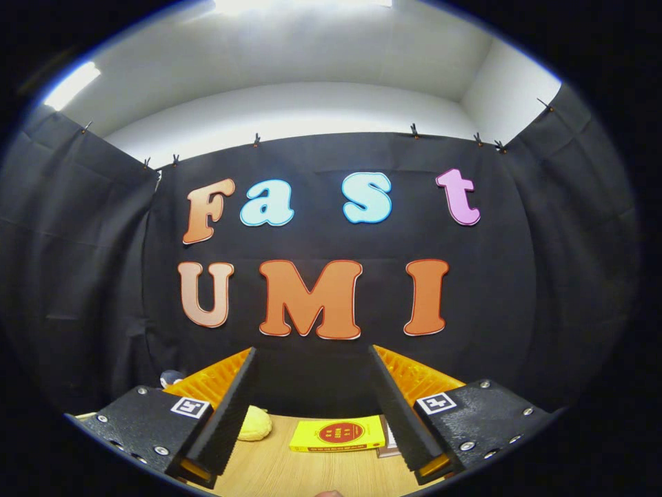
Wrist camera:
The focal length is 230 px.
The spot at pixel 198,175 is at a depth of 102.2 cm.
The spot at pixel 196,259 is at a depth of 87.9 cm.
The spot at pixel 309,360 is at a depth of 70.7 cm.
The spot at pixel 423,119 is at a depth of 106.7 cm.
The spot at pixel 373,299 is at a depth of 74.8 cm.
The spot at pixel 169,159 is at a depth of 117.4 cm.
